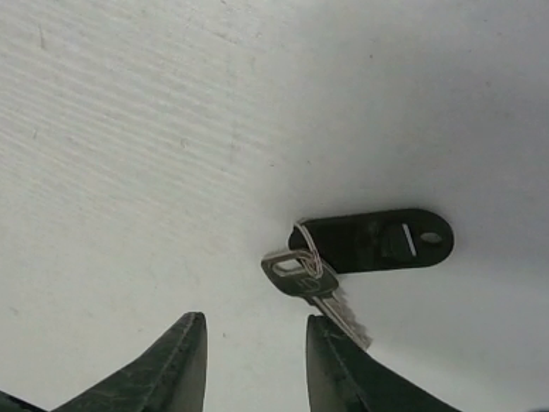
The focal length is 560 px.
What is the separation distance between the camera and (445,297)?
17.2 cm

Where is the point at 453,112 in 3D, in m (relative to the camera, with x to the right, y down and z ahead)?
(0.042, -0.022, 0.134)

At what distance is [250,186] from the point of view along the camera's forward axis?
0.164 meters

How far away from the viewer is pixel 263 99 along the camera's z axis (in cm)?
14.5

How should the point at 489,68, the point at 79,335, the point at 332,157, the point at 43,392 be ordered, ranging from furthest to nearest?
the point at 43,392 > the point at 79,335 > the point at 332,157 > the point at 489,68

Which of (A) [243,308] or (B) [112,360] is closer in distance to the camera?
(A) [243,308]

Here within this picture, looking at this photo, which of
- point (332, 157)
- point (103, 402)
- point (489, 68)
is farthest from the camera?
point (332, 157)

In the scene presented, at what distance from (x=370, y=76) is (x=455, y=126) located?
0.93 inches

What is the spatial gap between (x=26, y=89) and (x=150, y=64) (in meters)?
0.043

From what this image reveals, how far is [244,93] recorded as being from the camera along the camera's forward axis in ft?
0.477

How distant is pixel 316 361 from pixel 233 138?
67 mm

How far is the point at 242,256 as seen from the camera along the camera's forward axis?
0.604ft

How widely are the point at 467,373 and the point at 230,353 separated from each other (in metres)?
0.091

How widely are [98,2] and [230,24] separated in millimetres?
34

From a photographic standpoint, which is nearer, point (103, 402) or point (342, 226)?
point (103, 402)

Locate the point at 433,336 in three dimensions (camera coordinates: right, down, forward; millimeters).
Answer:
(54, 44, 184)

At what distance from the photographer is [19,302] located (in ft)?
0.790

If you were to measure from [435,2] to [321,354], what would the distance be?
0.077 m

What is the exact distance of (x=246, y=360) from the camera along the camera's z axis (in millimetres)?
223

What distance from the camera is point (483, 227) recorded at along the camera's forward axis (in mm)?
152

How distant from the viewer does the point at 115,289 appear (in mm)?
215

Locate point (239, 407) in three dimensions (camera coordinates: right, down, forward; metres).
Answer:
(-0.016, 0.092, 0.249)

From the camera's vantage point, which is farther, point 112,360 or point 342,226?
point 112,360
